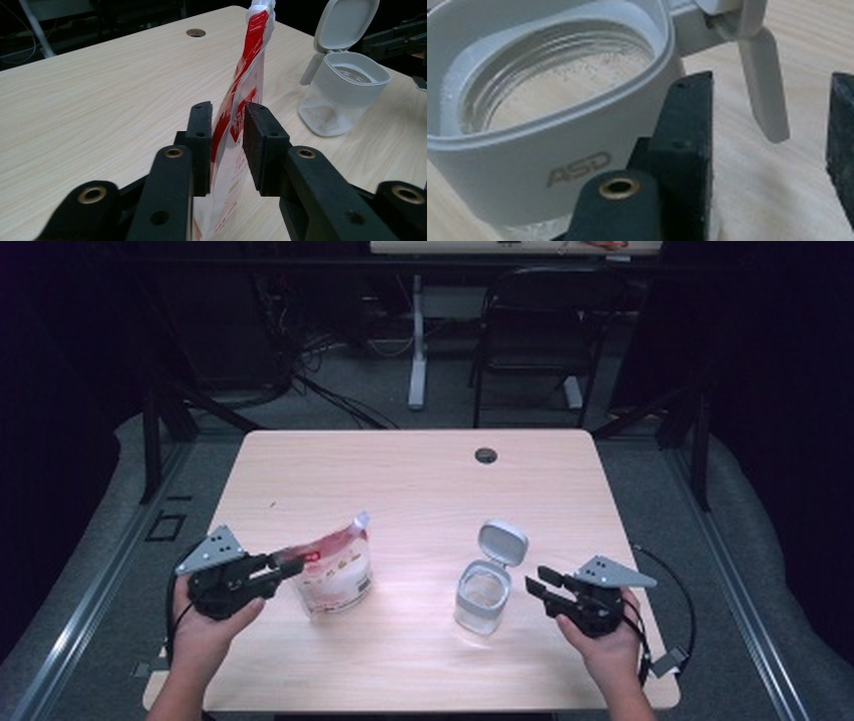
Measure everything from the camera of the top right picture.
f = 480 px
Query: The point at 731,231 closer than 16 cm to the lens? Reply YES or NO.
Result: NO.
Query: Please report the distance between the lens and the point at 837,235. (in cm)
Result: Close to 18.8 cm.
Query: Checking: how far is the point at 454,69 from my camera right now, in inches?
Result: Close to 6.5 in.
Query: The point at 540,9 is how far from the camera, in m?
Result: 0.175 m.
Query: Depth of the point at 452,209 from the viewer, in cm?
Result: Estimated at 24.6 cm.
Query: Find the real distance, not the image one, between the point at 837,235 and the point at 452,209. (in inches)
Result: Just about 6.9 in.
